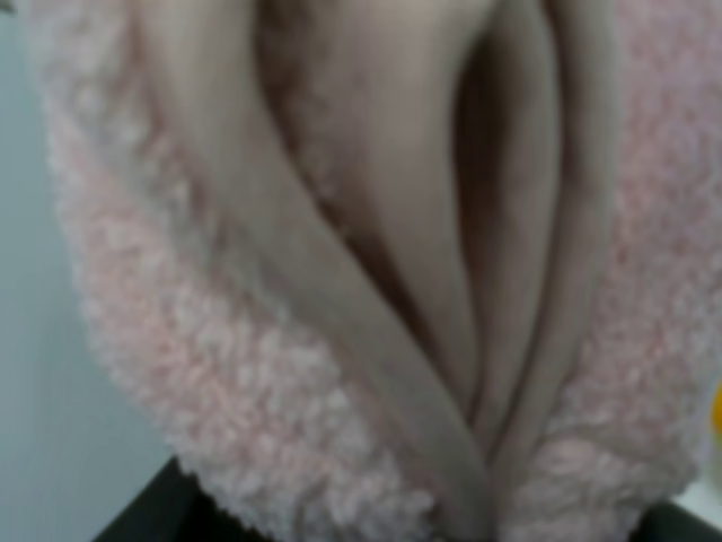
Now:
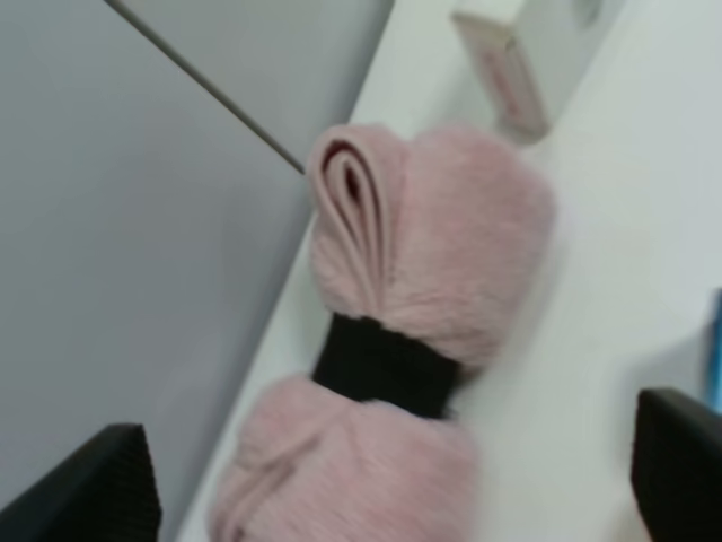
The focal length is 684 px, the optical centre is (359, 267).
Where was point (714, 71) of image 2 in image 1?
out of view
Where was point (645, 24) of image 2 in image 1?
out of view
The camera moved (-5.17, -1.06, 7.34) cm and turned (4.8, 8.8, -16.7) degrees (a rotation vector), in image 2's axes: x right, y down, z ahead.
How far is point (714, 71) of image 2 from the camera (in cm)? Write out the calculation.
In image 1: out of view, so can't triangulate
Depth by eye ≈ 35.8 cm
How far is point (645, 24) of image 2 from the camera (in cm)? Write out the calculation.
In image 1: out of view, so can't triangulate
Depth by eye ≈ 38.9 cm
